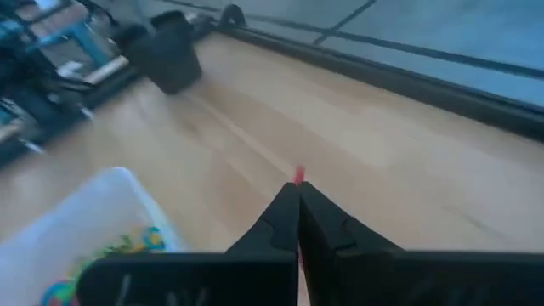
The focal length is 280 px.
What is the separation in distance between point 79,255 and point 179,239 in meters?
0.096

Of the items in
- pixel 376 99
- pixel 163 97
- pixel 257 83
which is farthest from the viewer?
pixel 163 97

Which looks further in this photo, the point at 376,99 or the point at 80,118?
the point at 80,118

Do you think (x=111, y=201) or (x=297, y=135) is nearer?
(x=111, y=201)

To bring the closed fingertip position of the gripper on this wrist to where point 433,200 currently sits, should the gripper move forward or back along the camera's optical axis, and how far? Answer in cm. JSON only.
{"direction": "forward", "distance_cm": 11.7}

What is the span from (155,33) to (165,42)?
0.060 ft

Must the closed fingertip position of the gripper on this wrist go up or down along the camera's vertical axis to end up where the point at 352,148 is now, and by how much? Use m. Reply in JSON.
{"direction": "up", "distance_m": 0.023}

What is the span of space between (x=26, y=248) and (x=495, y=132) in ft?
1.401

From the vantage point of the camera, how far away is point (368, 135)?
0.957 feet

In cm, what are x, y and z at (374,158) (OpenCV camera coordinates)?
(10.1, 0.6, 27.1)

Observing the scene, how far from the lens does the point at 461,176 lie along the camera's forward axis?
232 millimetres

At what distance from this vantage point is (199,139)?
37.7 centimetres

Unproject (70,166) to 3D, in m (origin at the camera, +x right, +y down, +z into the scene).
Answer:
(-0.316, 0.021, 0.432)

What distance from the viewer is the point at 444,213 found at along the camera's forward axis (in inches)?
8.51

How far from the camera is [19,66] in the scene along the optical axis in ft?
1.457

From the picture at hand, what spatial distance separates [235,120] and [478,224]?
0.286m

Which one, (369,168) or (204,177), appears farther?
(204,177)

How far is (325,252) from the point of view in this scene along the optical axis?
0.068m

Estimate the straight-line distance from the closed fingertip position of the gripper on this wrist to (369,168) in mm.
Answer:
177

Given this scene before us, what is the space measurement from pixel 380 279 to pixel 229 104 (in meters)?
0.386

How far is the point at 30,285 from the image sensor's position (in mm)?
251

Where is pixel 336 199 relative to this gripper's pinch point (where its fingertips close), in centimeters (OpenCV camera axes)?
(4.9, 2.4, 14.5)

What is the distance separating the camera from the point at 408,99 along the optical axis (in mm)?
308

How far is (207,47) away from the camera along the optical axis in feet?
1.900

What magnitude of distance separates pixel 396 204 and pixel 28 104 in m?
0.590

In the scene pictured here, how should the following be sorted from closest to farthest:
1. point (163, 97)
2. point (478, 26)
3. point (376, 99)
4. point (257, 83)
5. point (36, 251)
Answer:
point (36, 251), point (376, 99), point (257, 83), point (163, 97), point (478, 26)

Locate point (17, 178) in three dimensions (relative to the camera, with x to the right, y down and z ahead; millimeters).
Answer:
(-422, 42, 455)
